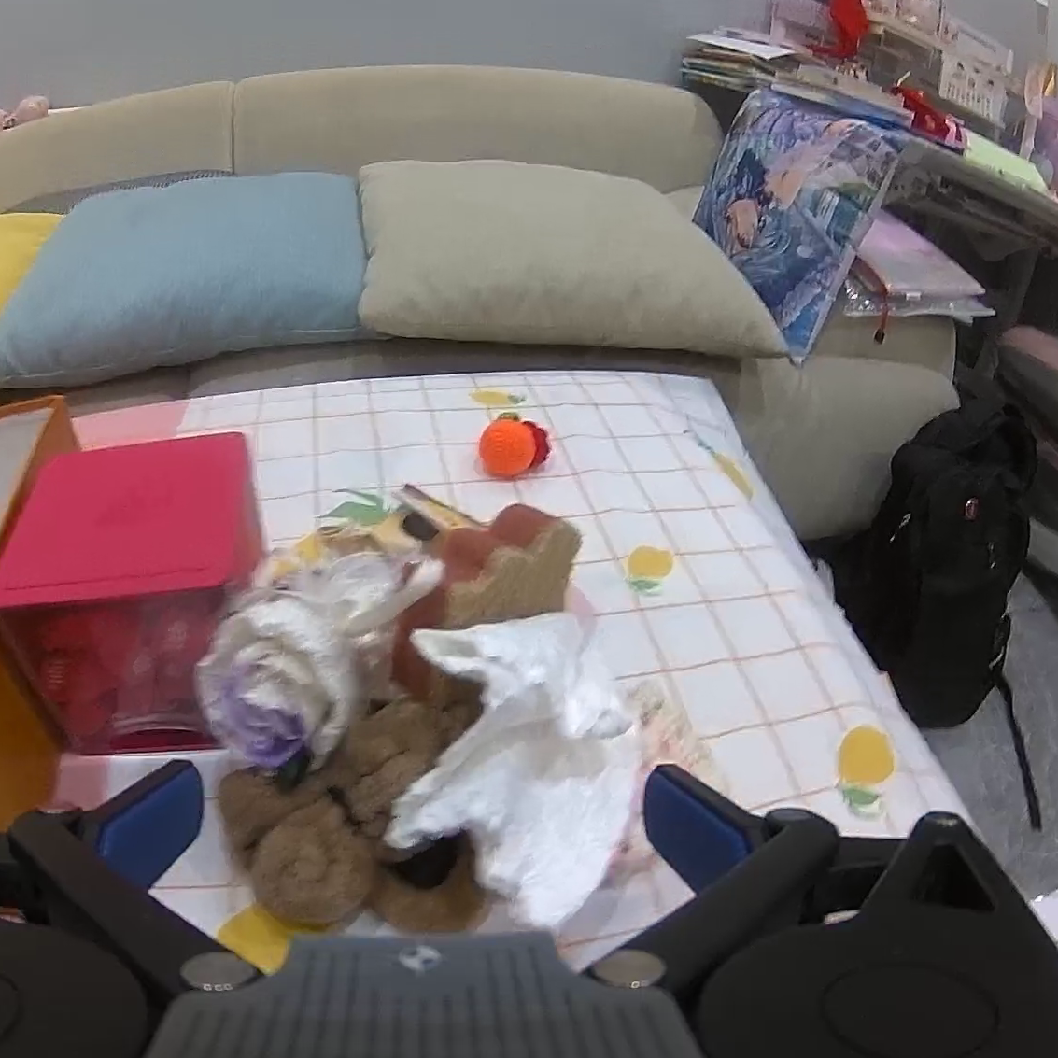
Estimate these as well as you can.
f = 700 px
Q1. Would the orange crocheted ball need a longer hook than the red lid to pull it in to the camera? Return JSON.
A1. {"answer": "yes"}

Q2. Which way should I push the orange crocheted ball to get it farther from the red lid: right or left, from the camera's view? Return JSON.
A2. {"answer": "right"}

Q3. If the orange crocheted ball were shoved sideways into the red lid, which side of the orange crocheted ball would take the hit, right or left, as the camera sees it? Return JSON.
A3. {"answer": "left"}

